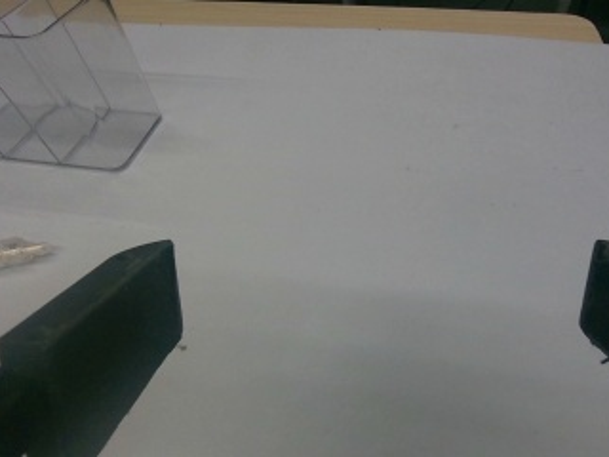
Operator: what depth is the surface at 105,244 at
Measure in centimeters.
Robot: It's roughly 23.4 centimeters from the lens.
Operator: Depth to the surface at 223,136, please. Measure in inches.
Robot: Maybe 11.1 inches.
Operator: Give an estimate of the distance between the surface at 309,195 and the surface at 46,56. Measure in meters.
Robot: Approximately 0.147 meters.
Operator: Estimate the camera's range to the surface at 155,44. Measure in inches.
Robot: It's about 14.6 inches away.
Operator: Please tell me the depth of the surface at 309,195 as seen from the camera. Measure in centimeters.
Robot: The surface at 309,195 sits about 24.0 centimeters away.
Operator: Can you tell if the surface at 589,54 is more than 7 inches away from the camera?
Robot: yes
